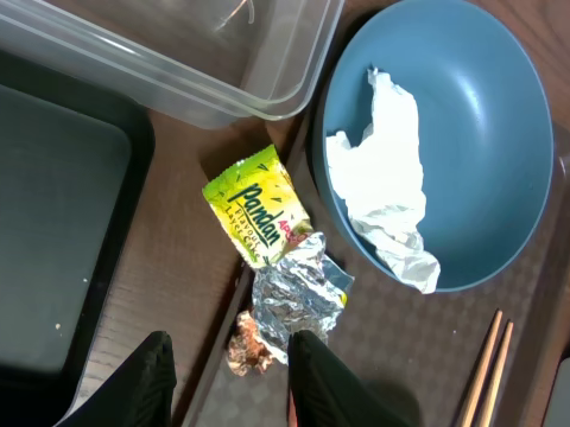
| axial distance tip to the snack wrapper | 15.0 cm. |
| required lateral move for the snack wrapper | Right. |
